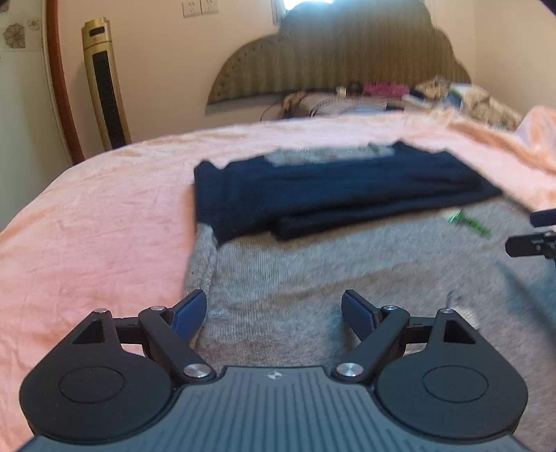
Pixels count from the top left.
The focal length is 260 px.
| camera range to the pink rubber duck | not in this picture |
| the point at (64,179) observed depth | 17 inches |
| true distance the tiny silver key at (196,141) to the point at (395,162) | not in the image |
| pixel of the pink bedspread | (87,216) |
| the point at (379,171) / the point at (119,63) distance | 50 inches |
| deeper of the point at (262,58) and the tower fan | the point at (262,58) |
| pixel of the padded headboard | (348,56) |
